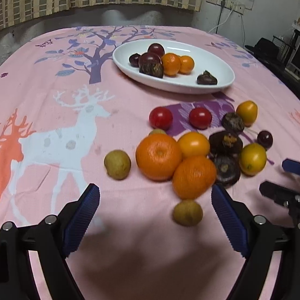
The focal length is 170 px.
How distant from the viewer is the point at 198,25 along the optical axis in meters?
0.90

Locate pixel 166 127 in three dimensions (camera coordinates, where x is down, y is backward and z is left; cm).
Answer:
(-2.8, -20.7, -2.1)

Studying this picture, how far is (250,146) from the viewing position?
0.17m

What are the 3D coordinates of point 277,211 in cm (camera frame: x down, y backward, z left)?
(7.8, -15.1, -15.6)

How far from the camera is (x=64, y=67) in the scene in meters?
0.30

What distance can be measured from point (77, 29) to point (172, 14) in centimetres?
68.4

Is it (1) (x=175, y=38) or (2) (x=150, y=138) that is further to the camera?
(1) (x=175, y=38)

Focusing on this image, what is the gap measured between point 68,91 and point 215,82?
26.3 centimetres

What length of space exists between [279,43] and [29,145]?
1.71 meters

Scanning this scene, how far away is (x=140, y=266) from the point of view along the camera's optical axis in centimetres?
11.5

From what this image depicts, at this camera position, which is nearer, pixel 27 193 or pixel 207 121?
pixel 27 193

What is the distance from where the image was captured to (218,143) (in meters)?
0.17

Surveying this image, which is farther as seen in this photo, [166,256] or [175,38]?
[175,38]

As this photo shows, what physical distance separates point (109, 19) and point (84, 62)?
0.79m

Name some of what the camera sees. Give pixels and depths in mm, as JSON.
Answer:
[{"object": "white oval plate", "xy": [222, 75], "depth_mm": 313}, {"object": "pink deer-print cloth", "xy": [21, 126], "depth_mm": 189}]

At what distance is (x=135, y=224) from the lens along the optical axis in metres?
0.14

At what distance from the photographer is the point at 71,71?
293 millimetres

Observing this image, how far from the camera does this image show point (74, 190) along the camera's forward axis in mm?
154
